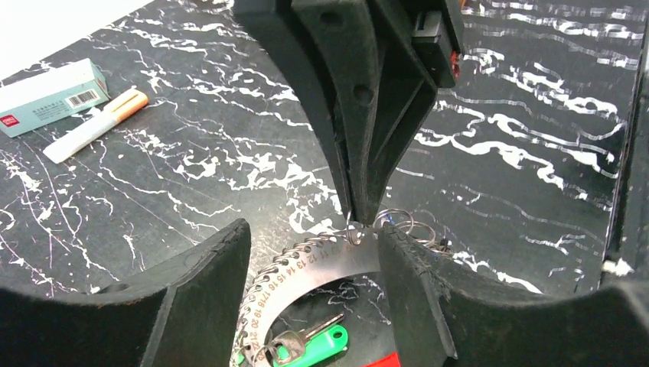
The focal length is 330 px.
Question: What's the 3D distance the spot at (139,205) to the spot at (253,75) (millimeters)?
Answer: 207 mm

Question: Find the difference in distance from the camera, the spot at (454,110) versus the spot at (290,271). [millimeters]
Answer: 154 mm

Question: distance camera the spot at (204,63)
[millimeters]
Answer: 434 mm

Question: Checking: how far is the spot at (566,25) from my camera right now (millimeters)?
Answer: 419 mm

Question: What's the camera's distance to the spot at (139,205) (millimeters)?
Answer: 296 mm

Question: How far away does the spot at (253,75) sit from the point where this was shot (millimeters)?
Answer: 408 mm

Question: How far away from the viewer does the spot at (461,88) sit (millimeters)?
Answer: 359 mm

